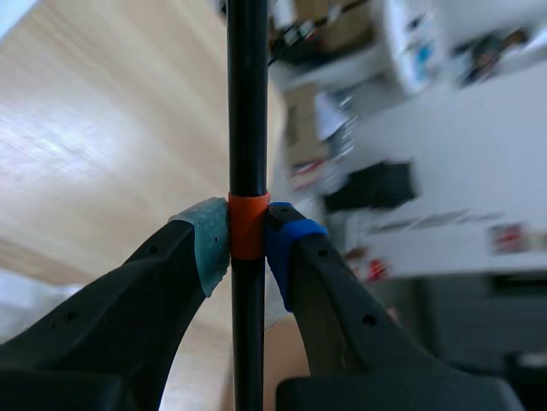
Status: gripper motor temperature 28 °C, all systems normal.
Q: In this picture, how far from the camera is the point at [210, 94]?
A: 43.7cm
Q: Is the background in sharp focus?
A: No, the background is blurry.
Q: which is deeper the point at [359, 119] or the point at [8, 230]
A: the point at [359, 119]
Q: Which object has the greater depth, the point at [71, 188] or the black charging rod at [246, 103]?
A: the point at [71, 188]
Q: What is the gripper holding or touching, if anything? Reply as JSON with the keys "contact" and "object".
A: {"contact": true, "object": "black rod with an orange band"}
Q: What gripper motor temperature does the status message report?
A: The status message reports a gripper motor temperature of 28 °C.
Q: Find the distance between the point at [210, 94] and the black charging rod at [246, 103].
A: 36.4cm
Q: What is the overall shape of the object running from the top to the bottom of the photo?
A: Long, straight and thin
